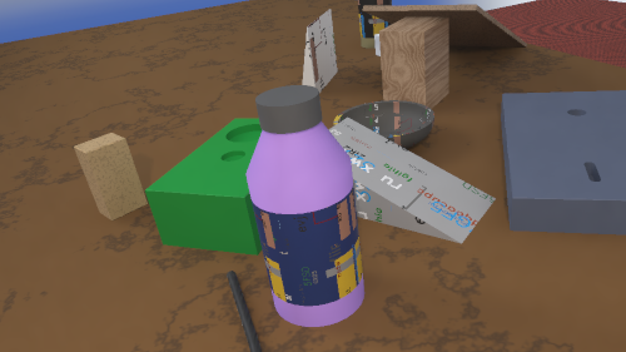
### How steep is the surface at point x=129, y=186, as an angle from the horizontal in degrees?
90

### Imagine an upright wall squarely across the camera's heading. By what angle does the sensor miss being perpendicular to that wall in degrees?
64

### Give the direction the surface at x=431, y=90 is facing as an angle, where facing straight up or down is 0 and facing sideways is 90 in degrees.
90

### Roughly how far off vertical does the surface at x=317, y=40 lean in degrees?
0

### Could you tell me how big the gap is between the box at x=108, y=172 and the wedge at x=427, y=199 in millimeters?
137

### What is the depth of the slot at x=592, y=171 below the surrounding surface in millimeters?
9

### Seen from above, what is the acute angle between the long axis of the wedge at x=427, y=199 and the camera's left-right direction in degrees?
37

